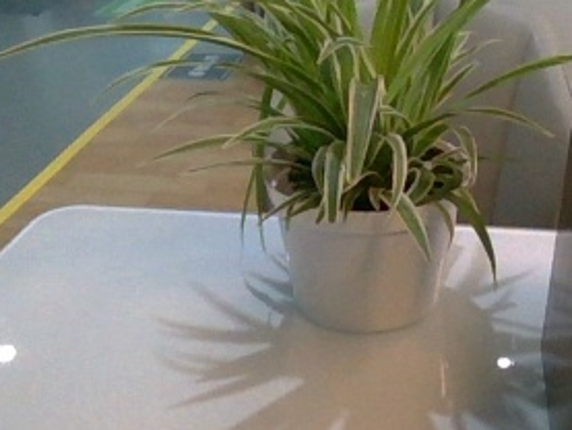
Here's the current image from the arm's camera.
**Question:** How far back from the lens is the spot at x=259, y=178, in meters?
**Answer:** 0.778 m

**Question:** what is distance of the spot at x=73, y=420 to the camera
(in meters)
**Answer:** 0.660 m

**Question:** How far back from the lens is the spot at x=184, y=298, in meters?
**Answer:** 0.815 m

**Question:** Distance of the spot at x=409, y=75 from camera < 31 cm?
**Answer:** no

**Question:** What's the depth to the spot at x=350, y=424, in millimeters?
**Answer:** 630 mm

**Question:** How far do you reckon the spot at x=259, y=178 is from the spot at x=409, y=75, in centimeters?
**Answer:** 18.4 cm

